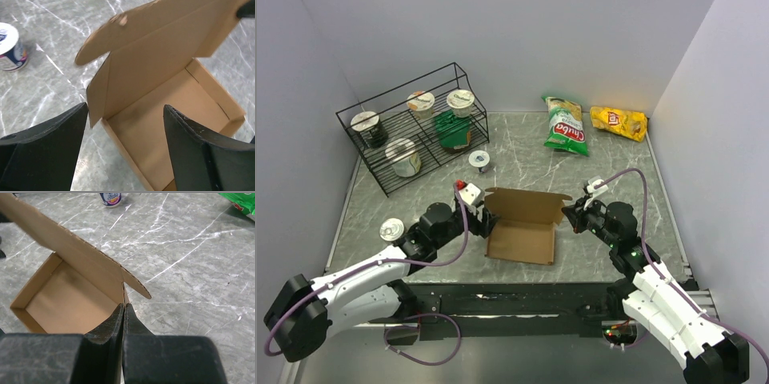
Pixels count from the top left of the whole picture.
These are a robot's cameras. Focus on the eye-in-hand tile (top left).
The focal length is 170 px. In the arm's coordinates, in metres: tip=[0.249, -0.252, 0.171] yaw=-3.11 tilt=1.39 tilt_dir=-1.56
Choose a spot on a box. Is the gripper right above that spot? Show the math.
Box: at (149, 117)
Where the gripper would land: (119, 139)
Gap right in the image ≈ 0.050 m
Gap up in the image ≈ 0.039 m
Image right, in the arm's axes = (cos(yaw), sin(yaw)) = (cos(-3.11), sin(-3.11)) = (-1.000, -0.032)
Image up, in the arm's axes = (-sin(yaw), cos(yaw)) = (0.032, -1.000)
Move = gap right × image right + gap up × image up = 0.050 × (-1.000, -0.032) + 0.039 × (0.032, -1.000) = (-0.049, -0.041) m
Target = tip + move = (0.249, -0.252) + (-0.049, -0.041) = (0.200, -0.293) m
Distance to move = √((-0.049)² + (-0.041)²) = 0.064 m
Lined up (within 0.02 m)? 0.064 ≥ 0.02, so no
